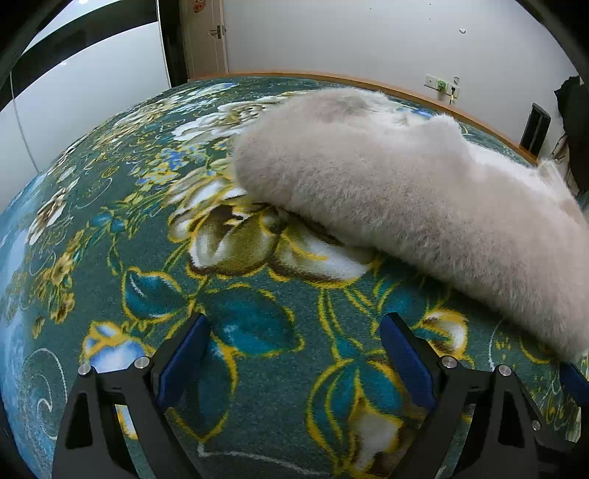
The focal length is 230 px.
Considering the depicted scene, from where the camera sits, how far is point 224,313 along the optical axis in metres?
0.113

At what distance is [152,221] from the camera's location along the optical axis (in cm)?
16.4

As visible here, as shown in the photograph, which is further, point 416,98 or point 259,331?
point 416,98

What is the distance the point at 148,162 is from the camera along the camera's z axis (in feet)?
0.792

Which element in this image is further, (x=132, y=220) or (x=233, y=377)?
(x=132, y=220)

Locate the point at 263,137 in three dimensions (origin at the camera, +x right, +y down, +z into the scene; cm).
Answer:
(-1.7, -6.7, 12.1)

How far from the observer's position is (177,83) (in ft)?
6.821

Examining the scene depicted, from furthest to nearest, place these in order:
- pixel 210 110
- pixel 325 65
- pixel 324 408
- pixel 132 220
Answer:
pixel 325 65 → pixel 210 110 → pixel 132 220 → pixel 324 408

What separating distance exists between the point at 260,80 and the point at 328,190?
0.703 m

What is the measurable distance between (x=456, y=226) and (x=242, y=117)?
0.345 meters

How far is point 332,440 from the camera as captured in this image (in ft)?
0.235

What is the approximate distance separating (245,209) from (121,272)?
10.9 cm

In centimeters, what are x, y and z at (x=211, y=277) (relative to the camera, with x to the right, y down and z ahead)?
(-4.8, 1.5, 12.8)

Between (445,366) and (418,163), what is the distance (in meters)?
0.098

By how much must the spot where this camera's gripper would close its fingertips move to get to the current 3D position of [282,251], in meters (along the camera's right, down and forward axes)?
(-0.006, -0.035, 0.007)

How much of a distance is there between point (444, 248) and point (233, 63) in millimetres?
2700

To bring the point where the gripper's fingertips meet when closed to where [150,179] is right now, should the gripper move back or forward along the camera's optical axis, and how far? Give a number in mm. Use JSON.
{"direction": "forward", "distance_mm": 79}

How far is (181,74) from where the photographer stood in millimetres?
2042

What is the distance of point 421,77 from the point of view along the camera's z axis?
3.303ft

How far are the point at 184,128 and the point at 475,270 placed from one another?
418 millimetres

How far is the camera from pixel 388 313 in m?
0.101

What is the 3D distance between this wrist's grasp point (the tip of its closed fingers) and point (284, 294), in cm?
1.6

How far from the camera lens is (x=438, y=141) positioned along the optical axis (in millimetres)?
111

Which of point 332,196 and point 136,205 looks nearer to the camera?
point 332,196

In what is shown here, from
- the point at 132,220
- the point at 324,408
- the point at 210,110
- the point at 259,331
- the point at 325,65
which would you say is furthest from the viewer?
the point at 325,65

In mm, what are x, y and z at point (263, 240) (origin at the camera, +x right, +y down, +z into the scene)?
(-19, -7, 144)

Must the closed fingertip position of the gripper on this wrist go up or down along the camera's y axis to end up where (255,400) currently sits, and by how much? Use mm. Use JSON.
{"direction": "down", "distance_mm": 33}
